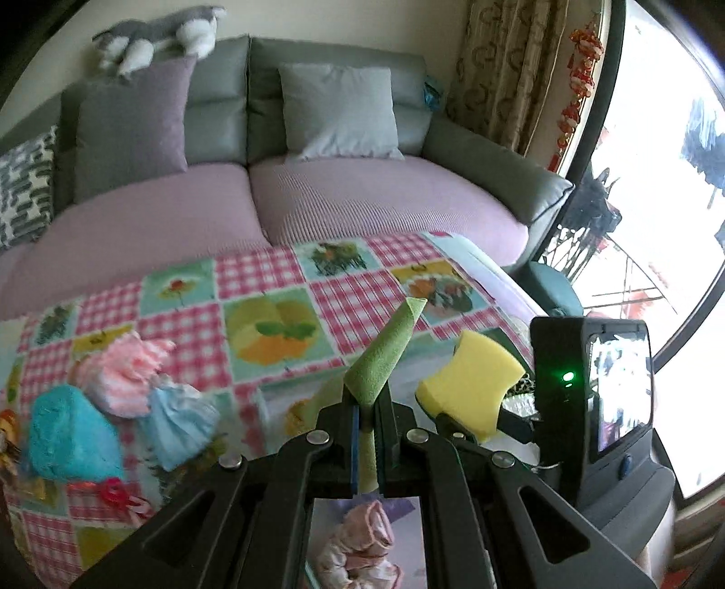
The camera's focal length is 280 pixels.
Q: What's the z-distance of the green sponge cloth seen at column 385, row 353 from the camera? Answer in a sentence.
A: It's 10.5 centimeters away.
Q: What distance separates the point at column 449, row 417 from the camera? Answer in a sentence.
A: The camera is 19.6 centimeters from the point at column 449, row 417.
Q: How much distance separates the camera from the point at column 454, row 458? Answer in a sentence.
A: The point at column 454, row 458 sits about 6.4 centimeters away.
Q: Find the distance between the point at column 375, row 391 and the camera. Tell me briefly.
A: Roughly 10.1 centimeters.
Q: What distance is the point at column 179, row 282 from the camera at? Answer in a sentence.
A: It's roughly 33.7 centimeters from the lens.
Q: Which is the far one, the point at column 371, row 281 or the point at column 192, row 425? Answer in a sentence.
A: The point at column 371, row 281 is further.
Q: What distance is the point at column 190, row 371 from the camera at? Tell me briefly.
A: Depth: 25.7 centimeters.
